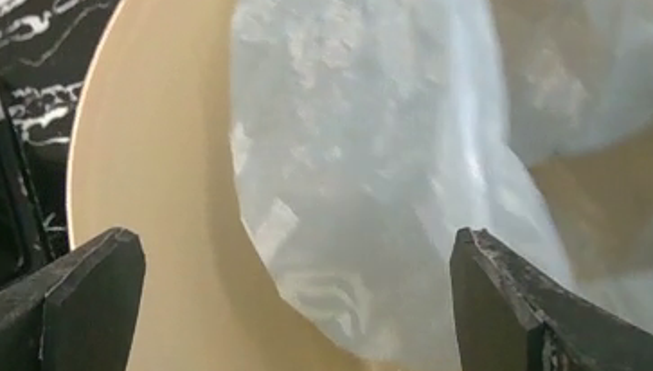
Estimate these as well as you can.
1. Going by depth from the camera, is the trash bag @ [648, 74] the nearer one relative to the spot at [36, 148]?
Yep
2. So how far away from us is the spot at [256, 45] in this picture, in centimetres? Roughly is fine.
24cm
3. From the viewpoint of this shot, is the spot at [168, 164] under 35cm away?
Yep
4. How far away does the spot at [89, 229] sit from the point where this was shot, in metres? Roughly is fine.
0.23m
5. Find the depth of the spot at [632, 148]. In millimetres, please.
303mm
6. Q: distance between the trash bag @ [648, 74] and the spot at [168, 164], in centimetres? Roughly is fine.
16cm
